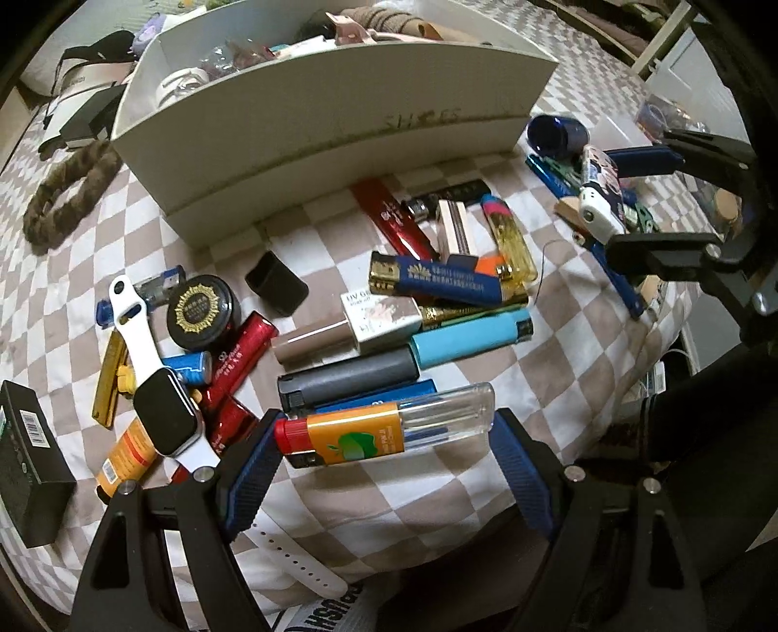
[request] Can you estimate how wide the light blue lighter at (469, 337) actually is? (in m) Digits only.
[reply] 0.020
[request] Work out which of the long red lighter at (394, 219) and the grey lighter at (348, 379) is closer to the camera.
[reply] grey lighter
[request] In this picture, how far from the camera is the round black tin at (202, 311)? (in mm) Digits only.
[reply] 139
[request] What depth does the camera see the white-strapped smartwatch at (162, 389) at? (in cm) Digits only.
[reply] 12.3
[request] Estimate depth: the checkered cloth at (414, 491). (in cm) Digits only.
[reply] 14.6
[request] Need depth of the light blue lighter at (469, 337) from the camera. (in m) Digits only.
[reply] 0.164
